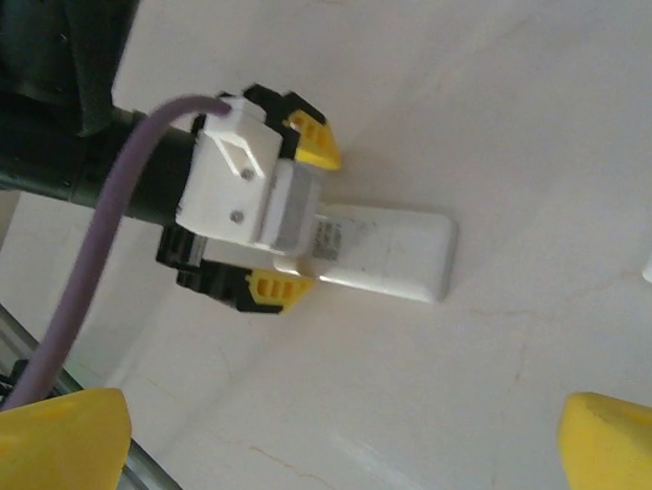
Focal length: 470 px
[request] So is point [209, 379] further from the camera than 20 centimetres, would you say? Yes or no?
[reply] Yes
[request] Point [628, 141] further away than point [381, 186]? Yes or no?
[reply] No
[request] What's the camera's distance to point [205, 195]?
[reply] 22.4 centimetres
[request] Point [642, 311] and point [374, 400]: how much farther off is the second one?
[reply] 7.1 centimetres
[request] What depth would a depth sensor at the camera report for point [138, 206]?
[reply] 25.3 centimetres
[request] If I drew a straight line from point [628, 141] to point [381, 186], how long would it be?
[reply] 14.5 centimetres
